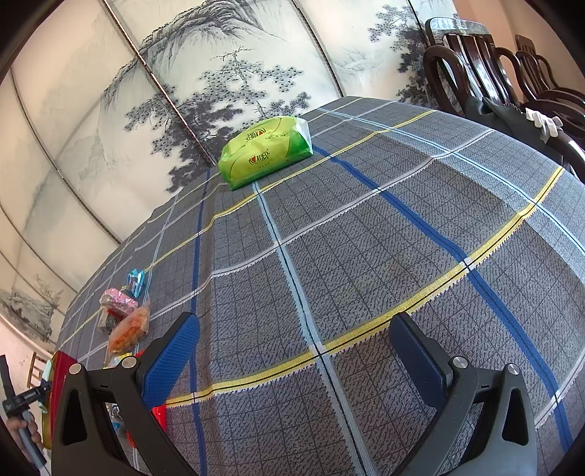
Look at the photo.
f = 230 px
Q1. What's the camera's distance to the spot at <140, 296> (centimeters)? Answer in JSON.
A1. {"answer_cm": 27}

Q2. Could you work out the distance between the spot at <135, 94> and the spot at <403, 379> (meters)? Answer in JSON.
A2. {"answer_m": 0.81}

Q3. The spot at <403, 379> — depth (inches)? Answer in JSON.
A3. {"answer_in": 4}

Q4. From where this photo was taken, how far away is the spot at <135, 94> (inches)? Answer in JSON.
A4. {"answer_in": 17}

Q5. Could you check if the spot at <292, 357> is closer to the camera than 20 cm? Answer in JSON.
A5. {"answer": true}

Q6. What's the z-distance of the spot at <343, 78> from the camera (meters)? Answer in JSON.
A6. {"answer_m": 0.61}

